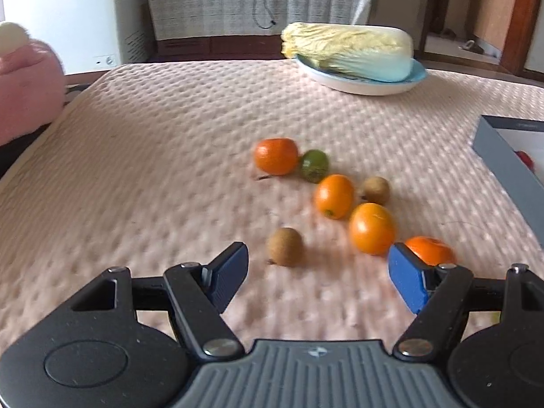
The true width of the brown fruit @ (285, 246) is 1.0 inches.
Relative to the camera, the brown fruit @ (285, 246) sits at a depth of 8.1 inches.
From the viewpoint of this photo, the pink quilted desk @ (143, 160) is 11.3 inches away.
